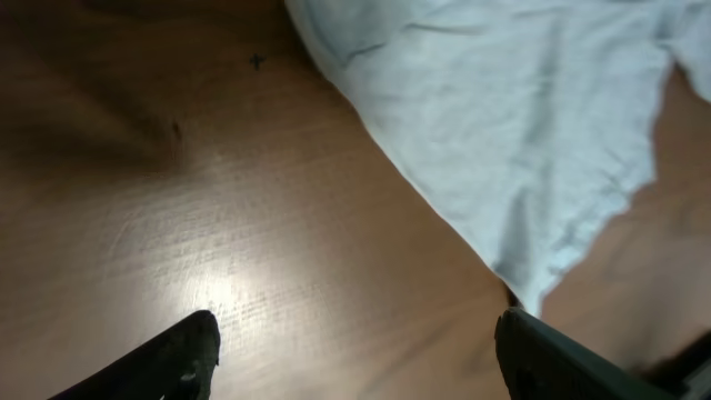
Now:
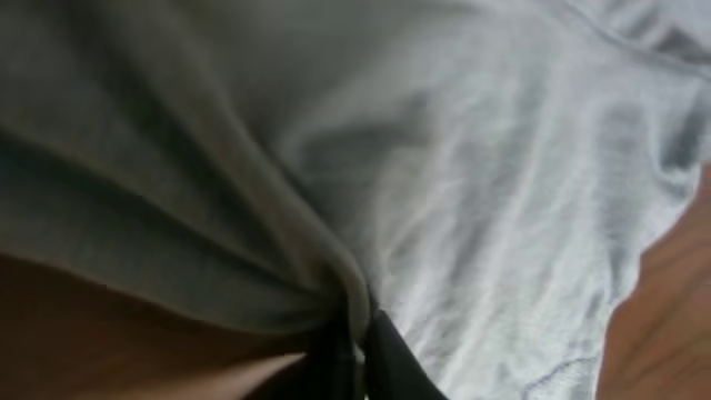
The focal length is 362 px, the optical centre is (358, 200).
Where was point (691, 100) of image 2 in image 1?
[524, 179]
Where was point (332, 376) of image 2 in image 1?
on the gripper
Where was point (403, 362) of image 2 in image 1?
on the gripper
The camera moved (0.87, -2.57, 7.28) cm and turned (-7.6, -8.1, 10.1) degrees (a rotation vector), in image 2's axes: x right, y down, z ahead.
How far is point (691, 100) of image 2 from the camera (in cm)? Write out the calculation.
Same point in image 1: (524, 179)
Lens distortion: small
Without the rotation = (524, 179) rotated by (7.6, 8.1, -10.1) degrees = (584, 90)
Disparity in x = 584 - 691 = -107 px
Pixels from centre = 584 - 358 = 226 px
Depth = (focal length · move right - pixels from centre · move ahead) / disparity = (362 · 0.87 - 226 · 7.28) / (-107) = (314.94 - 1645.28) / (-107) = -1330.34 / (-107) = 12.4 cm
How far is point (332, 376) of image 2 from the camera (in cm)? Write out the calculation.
Same point in image 1: it moves with the camera, so can't triangulate
Estimated depth ≈ 6.1 cm
